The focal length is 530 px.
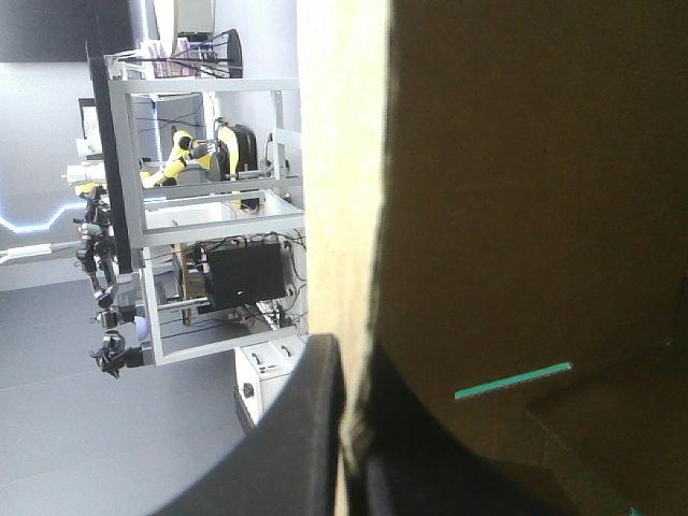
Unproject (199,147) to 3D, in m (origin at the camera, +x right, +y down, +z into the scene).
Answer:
(-1.000, -0.599, 3.800)

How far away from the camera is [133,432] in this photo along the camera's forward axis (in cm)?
245.4

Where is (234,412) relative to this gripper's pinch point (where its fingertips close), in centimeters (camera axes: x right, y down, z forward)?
(-51.3, 85.2, 248.8)

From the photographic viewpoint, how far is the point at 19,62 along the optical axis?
3.664 m

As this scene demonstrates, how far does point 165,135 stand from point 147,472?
8.426ft

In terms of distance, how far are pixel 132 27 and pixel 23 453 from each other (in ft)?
9.319

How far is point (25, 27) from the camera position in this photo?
11.907 feet

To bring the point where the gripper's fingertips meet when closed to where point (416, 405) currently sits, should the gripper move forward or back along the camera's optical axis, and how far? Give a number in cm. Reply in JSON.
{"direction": "back", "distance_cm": 3.5}

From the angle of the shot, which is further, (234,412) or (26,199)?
(26,199)

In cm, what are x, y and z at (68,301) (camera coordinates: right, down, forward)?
(-183.4, 47.4, 362.6)

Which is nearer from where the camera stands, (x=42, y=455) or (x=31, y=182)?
(x=42, y=455)

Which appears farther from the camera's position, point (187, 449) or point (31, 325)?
point (31, 325)

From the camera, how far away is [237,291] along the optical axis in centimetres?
282.3

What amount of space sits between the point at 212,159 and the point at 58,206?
3.857ft

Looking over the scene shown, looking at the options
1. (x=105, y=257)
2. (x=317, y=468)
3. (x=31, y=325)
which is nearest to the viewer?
(x=317, y=468)

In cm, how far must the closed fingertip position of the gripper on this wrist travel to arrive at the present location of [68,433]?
275.6

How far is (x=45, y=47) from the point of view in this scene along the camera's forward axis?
3698 millimetres

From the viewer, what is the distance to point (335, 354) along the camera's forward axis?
0.104 m

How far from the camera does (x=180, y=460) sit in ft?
7.572

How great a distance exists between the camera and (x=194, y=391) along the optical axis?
2.755 metres

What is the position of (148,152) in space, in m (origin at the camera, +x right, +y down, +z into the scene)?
(-1.443, -0.602, 4.041)

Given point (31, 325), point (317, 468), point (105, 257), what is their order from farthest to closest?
1. point (31, 325)
2. point (105, 257)
3. point (317, 468)

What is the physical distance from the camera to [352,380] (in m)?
0.098

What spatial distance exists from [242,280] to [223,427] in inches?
28.80

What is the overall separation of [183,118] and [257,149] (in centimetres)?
64.1

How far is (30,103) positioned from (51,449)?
8.139ft

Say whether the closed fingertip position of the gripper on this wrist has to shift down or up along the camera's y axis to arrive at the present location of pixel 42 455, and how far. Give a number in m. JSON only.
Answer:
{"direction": "down", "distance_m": 0.927}
